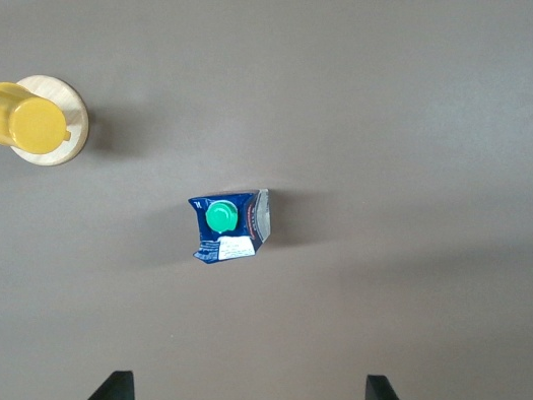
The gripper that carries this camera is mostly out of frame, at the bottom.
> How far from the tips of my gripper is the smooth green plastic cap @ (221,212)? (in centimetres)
Around 26.3 cm to the smooth green plastic cap @ (221,212).
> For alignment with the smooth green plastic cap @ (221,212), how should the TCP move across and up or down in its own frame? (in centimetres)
The sideways and vertical offset from the gripper's axis to the smooth green plastic cap @ (221,212) is 4.5 cm left and 7.7 cm up.
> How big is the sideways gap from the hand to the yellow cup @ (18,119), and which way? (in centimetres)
It's 27.7 cm left.
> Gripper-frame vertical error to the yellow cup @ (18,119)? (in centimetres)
18.2 cm up in the wrist view.
